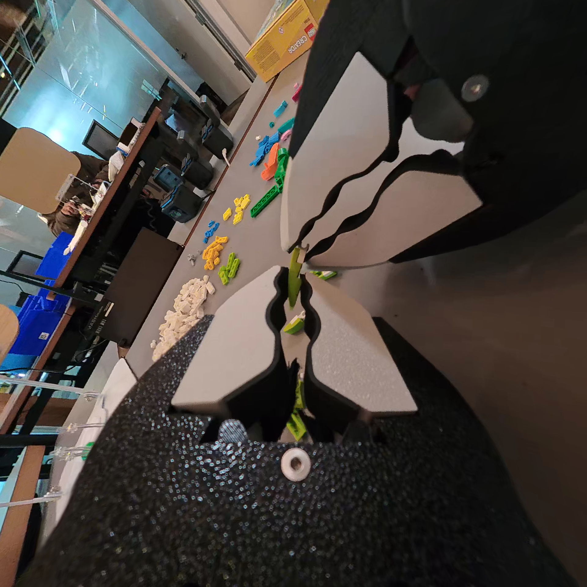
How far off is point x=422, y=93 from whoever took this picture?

About 8.9 cm.

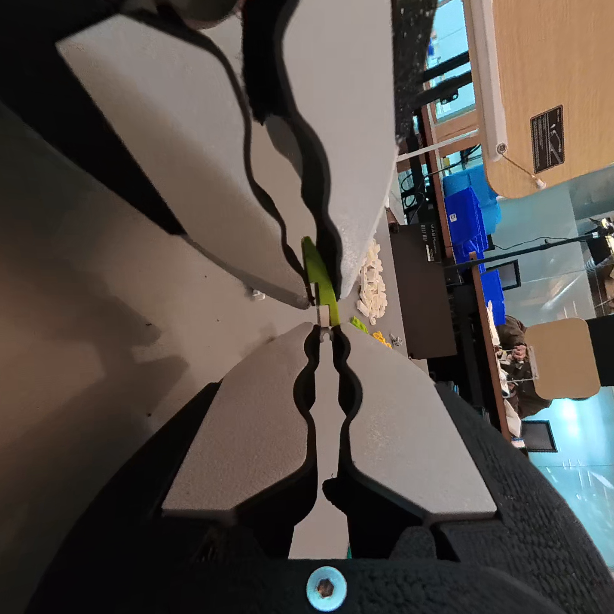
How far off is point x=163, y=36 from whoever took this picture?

About 7.3 cm.

